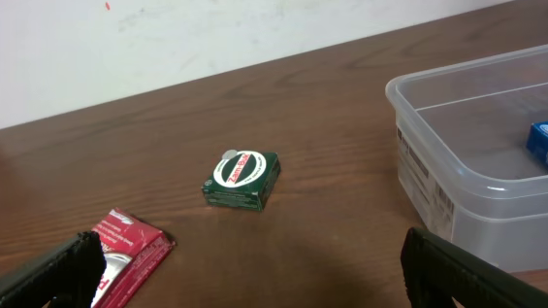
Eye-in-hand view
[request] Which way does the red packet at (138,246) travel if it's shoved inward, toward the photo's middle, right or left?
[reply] Right.
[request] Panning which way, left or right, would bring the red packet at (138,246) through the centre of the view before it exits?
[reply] Left.
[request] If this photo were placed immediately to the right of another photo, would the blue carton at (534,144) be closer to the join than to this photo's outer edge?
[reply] No.
